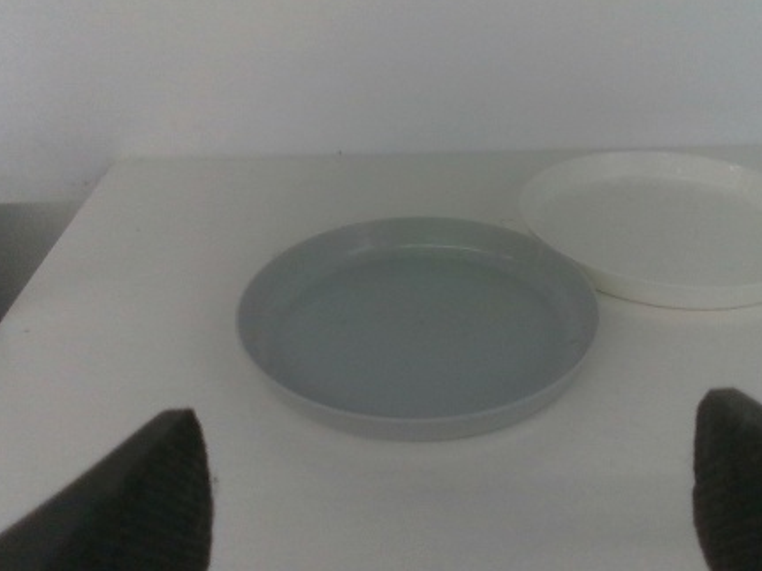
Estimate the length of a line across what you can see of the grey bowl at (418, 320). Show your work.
Real size ≈ 18.7 cm
Opposite edges: (239, 328), (594, 328)
Apparent size = 594 - 239 = 355 px
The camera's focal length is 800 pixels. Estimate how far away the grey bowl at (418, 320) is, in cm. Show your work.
Depth = focal length × real size / apparent size = 800 × 18.7 / 355 = 42.1 cm
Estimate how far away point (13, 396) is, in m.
0.389
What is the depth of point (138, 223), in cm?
55.1
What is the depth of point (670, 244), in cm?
52.7
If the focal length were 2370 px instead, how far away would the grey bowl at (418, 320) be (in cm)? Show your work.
Depth = focal length × real size / apparent size = 2370 × 18.7 / 355 = 124.8 cm
